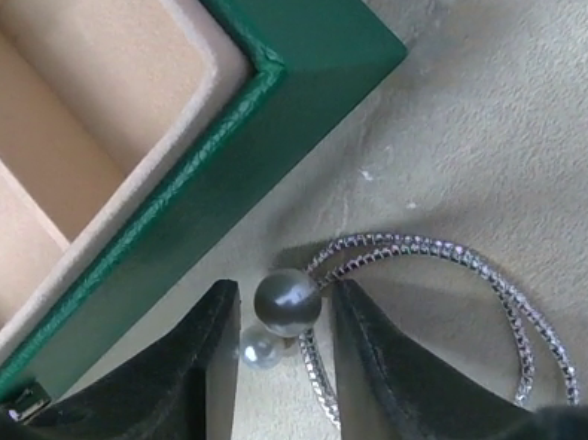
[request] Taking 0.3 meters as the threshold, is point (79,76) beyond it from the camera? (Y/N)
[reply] N
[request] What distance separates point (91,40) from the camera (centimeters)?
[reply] around 15.8 centimeters
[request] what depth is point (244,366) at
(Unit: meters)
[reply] around 0.172 meters
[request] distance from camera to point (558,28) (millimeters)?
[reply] around 120 millimeters
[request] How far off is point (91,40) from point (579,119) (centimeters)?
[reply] around 11.2 centimeters
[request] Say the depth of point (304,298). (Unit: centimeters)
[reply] around 14.7 centimeters
